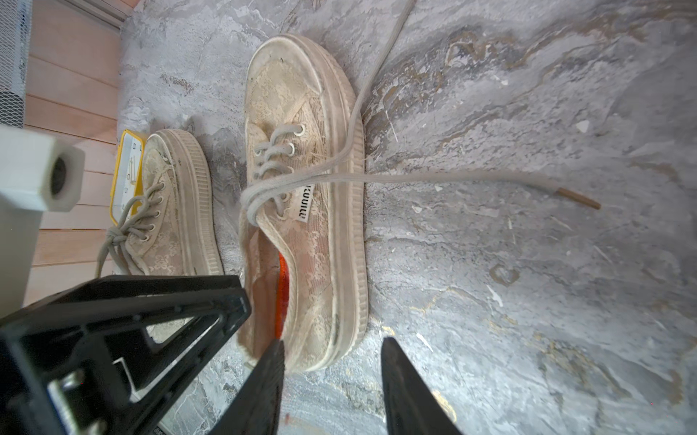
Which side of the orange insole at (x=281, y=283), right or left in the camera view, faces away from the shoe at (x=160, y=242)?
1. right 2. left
1
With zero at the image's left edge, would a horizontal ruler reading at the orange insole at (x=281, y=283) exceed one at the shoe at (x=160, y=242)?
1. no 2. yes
2
